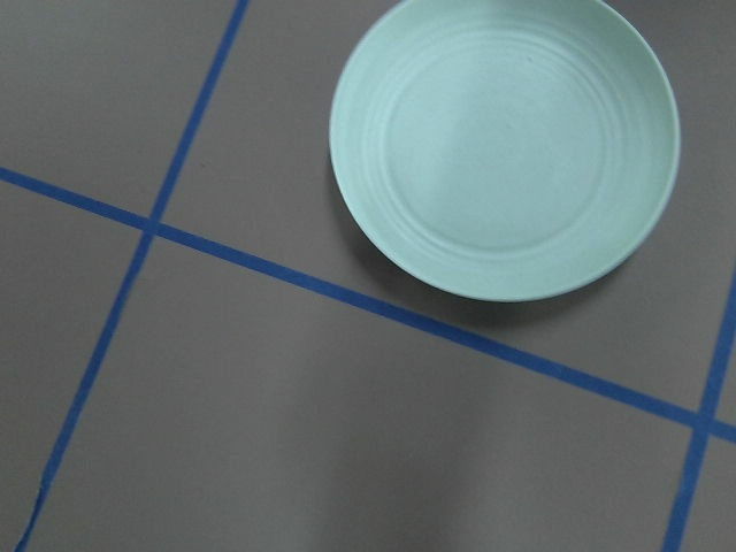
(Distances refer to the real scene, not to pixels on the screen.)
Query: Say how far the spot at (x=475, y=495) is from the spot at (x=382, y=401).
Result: I get 85 mm.
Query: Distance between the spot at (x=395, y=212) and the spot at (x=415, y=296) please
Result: About 60 mm apart.
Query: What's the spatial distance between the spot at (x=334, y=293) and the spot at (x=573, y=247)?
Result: I get 166 mm.
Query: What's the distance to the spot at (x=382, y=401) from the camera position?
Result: 364 mm, roughly.
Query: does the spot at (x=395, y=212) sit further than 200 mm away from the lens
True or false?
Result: true
